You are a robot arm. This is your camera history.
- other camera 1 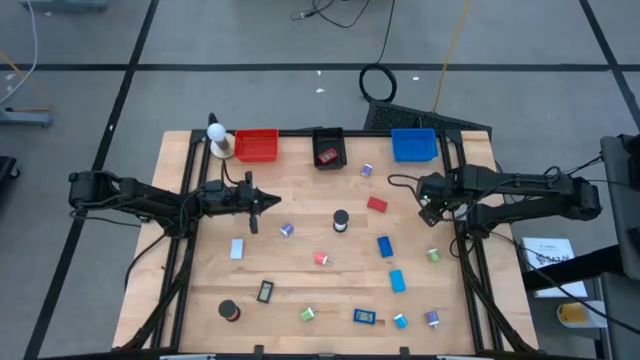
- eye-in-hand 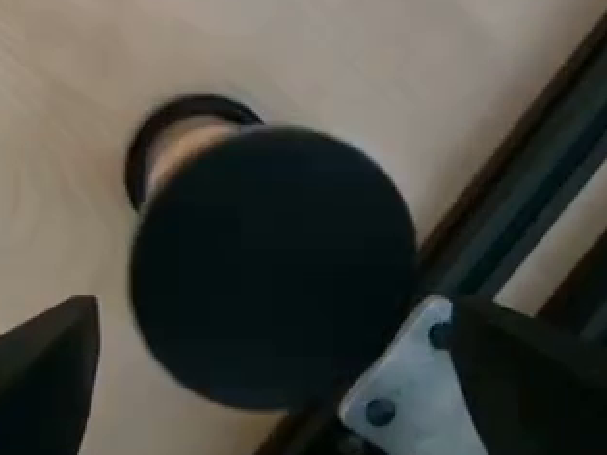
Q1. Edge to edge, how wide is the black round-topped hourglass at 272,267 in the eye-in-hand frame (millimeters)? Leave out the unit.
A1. 45

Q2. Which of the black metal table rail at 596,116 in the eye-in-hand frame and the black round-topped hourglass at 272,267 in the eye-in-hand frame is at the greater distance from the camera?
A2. black metal table rail

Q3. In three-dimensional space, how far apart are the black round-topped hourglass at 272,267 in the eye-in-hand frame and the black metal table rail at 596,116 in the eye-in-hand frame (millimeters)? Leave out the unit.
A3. 143

